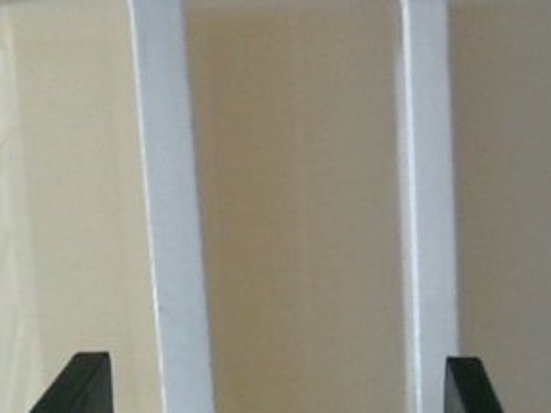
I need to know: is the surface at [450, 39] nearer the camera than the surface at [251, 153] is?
yes
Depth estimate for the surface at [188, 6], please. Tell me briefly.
18.7 centimetres.
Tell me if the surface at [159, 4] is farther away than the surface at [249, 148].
no
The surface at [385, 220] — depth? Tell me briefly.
Somewhere near 20.5 centimetres.
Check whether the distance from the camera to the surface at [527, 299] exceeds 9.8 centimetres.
yes
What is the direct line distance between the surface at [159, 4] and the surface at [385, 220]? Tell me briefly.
About 8.6 centimetres, straight-line.
